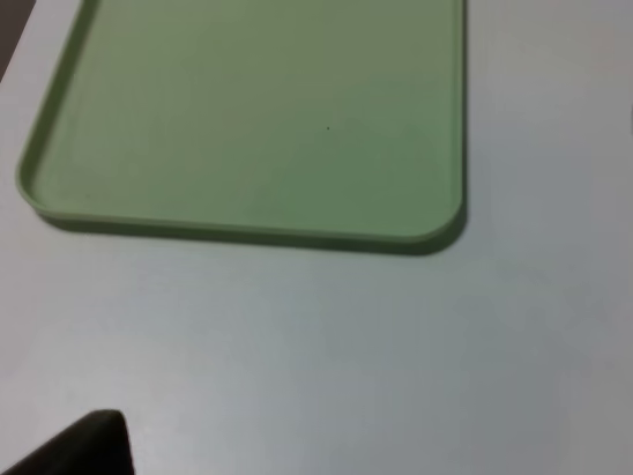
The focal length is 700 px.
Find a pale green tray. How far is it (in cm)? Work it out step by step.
Location: (255, 116)
Edge pixels: (32, 127), (466, 127)
Span in pixels = 466 - 32 = 434 px
True span ~ 27.2 cm
Depth = focal length * true span / span in pixels = 700 * 27.2 / 434 = 43.9 cm
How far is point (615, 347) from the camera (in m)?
0.389
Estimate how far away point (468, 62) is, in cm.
49.2
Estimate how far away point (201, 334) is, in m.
0.385
